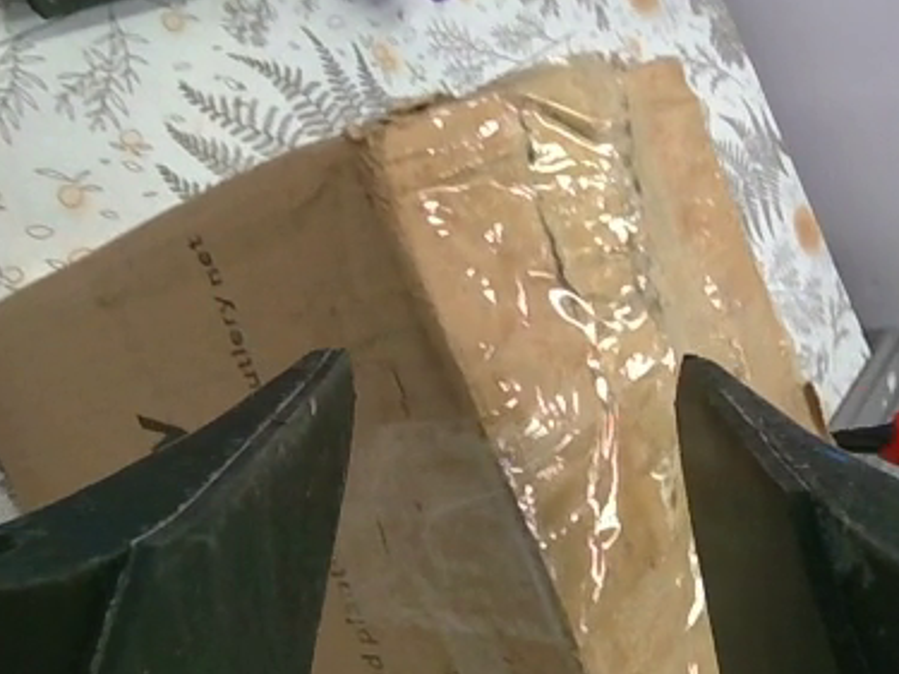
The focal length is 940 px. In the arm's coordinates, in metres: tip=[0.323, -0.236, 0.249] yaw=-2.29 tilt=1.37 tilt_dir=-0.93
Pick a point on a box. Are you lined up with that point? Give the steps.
Box: at (519, 250)
Going straight down, the gripper lands at: (466, 387)
Error right in the image ≈ 0.008 m
Error up in the image ≈ 0.026 m
Image right, in the arm's axes = (cos(yaw), sin(yaw)) = (cos(-2.29), sin(-2.29)) = (-0.659, -0.752)
Image up, in the arm's axes = (-sin(yaw), cos(yaw)) = (0.752, -0.659)
Move = error right × image right + error up × image up = 0.008 × (-0.659, -0.752) + 0.026 × (0.752, -0.659) = (0.014, -0.023) m
Target = tip + move = (0.323, -0.236) + (0.014, -0.023) = (0.337, -0.259) m
Length of the move = √(0.014² + (-0.023)²) = 0.027 m
Lined up (within 0.02 m)? 0.027 ≥ 0.02, so no
